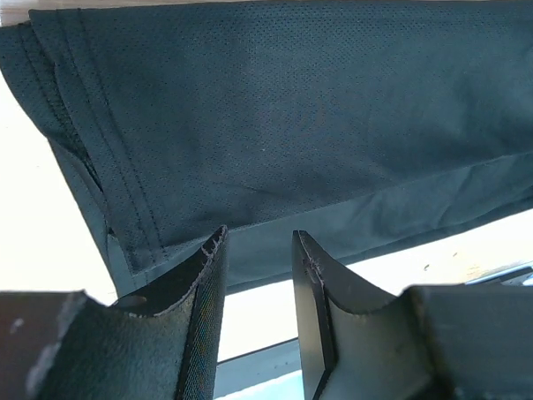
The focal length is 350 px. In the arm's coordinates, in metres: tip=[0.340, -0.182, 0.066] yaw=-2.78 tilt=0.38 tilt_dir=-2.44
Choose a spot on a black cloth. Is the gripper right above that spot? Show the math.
Black cloth: pixel (376, 126)
Going straight down, the gripper lands at: (232, 169)
Error right in the image ≈ 0.085 m
Error up in the image ≈ 0.008 m
Image right, in the arm's axes = (cos(yaw), sin(yaw)) = (cos(-2.78), sin(-2.78)) = (-0.935, -0.354)
Image up, in the arm's axes = (-sin(yaw), cos(yaw)) = (0.354, -0.935)
Move = error right × image right + error up × image up = 0.085 × (-0.935, -0.354) + 0.008 × (0.354, -0.935) = (-0.077, -0.038) m
Goal = tip + move = (0.340, -0.182) + (-0.077, -0.038) = (0.263, -0.220) m
Distance to move = √((-0.077)² + (-0.038)²) = 0.086 m
Lined up (within 0.02 m)? 0.086 ≥ 0.02, so no
